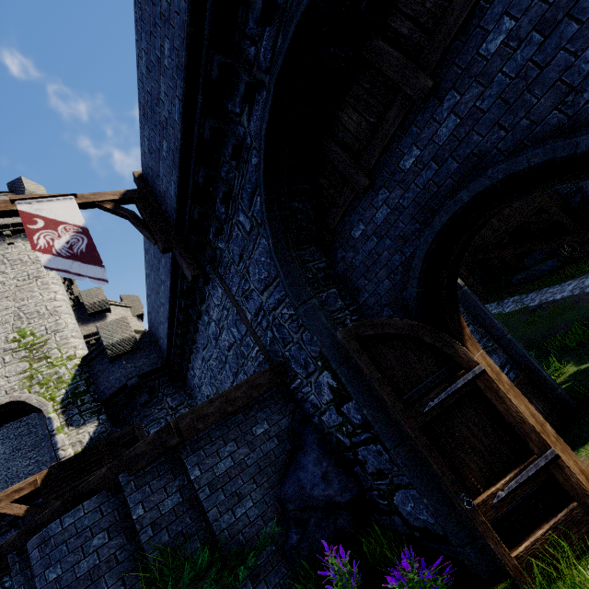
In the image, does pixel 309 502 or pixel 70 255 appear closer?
pixel 309 502

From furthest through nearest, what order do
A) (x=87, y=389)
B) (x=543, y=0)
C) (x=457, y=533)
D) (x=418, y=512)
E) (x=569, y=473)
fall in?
(x=87, y=389) → (x=418, y=512) → (x=457, y=533) → (x=569, y=473) → (x=543, y=0)

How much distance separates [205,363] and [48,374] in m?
8.85

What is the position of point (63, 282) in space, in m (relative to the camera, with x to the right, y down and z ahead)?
(-16.44, -0.88, 20.92)

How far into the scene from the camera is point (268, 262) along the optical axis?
227 inches

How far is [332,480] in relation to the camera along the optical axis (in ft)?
17.8

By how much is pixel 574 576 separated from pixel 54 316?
19.9 metres

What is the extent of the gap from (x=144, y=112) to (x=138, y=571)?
30.3ft

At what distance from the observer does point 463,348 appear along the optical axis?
405 centimetres

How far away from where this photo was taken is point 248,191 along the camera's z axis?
18.2 feet

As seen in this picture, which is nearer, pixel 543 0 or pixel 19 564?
pixel 543 0

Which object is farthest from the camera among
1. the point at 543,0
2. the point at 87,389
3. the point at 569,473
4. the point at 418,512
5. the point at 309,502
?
the point at 87,389

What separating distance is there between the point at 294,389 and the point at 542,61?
20.2ft

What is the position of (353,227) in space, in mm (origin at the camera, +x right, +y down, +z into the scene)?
(1029, -1157, 5105)

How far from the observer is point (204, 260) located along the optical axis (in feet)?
26.8

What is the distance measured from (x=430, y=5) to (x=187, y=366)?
13776 millimetres

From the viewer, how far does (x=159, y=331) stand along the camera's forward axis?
13797 mm

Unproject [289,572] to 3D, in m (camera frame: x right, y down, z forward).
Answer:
(-0.08, 4.67, 4.94)

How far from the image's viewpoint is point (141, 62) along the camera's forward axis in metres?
6.37

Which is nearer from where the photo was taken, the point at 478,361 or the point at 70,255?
the point at 478,361

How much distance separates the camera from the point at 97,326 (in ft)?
46.7

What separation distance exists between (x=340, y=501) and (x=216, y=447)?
2.45 meters

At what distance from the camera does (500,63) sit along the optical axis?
303 cm
